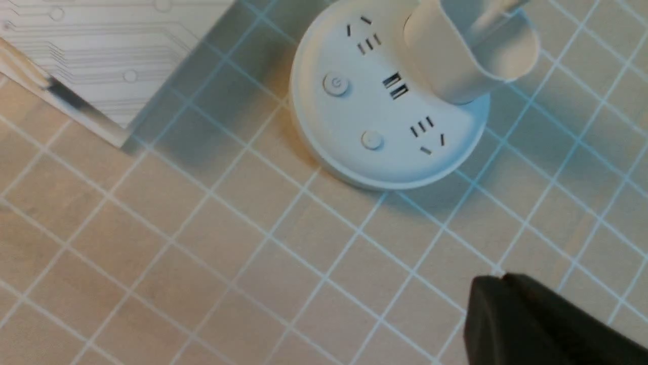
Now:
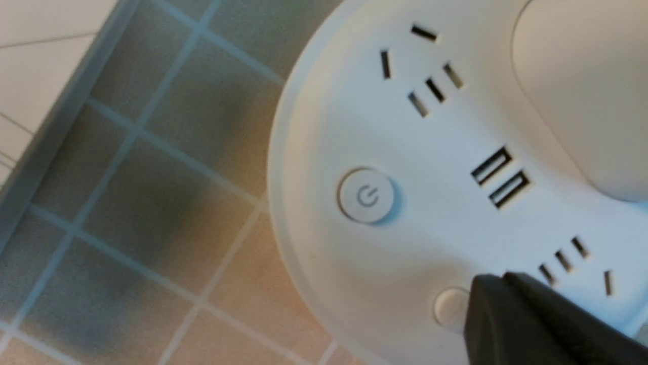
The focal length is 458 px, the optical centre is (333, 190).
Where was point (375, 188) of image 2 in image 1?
[340, 80]
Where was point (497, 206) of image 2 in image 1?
[393, 98]
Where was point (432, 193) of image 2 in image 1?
[364, 88]
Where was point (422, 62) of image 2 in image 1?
[364, 31]
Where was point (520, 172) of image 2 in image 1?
[404, 85]
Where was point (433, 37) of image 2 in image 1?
[369, 23]
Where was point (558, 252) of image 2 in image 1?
[419, 122]
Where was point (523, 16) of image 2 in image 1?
[406, 18]
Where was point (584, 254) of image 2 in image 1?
[431, 125]
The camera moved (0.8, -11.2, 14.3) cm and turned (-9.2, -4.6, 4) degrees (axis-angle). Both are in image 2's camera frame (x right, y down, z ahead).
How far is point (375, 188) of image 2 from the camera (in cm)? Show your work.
Same point in image 1: (340, 80)
Lens distortion: small
With the camera's turn undone = (340, 80) rotated by (9.2, 4.6, -4) degrees = (368, -4)
Parallax in y = -4 − 188 = -192 px
Pixels from centre = -4 − 190 = -194 px
Depth = (focal length × move down − pixels from centre × move ahead) / parallax = (458 × (-11.2) − (-194) × 14.3) / (-192) = (-5129.6 − (-2774.2)) / (-192) = -2355.4 / (-192) = 12.3 cm
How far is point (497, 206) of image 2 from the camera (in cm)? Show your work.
Same point in image 1: (393, 98)
Lens distortion: small
With the camera's turn undone = (393, 98) rotated by (9.2, 4.6, -4) degrees = (425, 11)
Parallax in y = 11 − 206 = -195 px
Pixels from centre = 11 − 190 = -179 px
Depth = (focal length × move down − pixels from centre × move ahead) / parallax = (458 × (-11.2) − (-179) × 14.3) / (-195) = (-5129.6 − (-2559.7)) / (-195) = -2569.9 / (-195) = 13.2 cm
